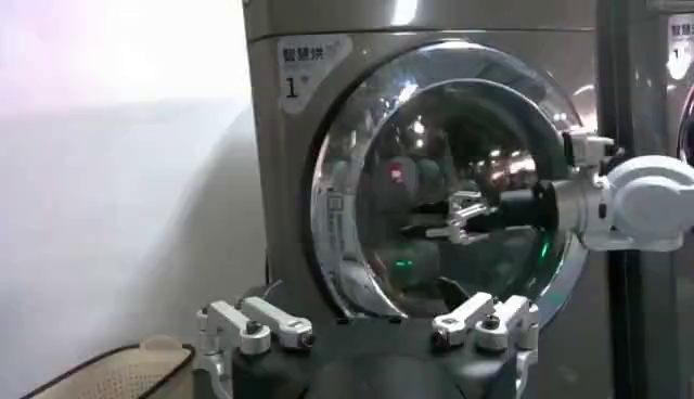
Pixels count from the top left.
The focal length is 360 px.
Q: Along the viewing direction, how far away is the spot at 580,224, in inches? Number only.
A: 17.1
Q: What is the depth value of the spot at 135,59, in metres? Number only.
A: 1.118
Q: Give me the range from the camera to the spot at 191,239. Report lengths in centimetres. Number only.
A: 118.7
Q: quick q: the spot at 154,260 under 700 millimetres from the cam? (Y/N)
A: N
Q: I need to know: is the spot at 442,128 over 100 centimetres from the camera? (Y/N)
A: N
